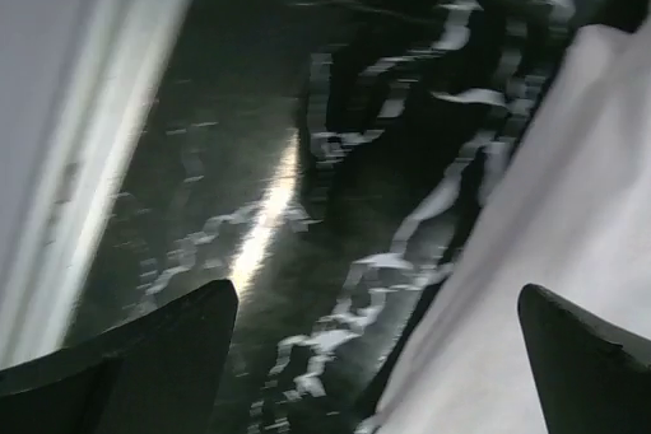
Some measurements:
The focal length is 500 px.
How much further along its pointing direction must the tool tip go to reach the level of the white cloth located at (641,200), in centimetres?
4.8 cm forward.
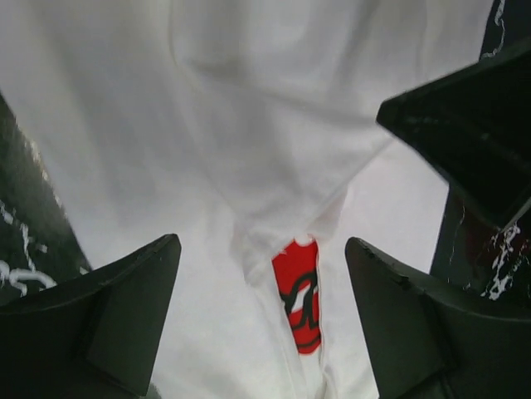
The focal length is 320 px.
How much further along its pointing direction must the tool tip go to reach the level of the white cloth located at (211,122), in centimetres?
6.5 cm forward.
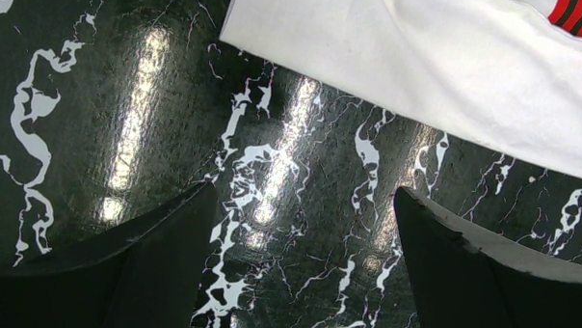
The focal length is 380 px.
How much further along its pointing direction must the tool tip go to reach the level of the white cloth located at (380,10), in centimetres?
14.8 cm forward.
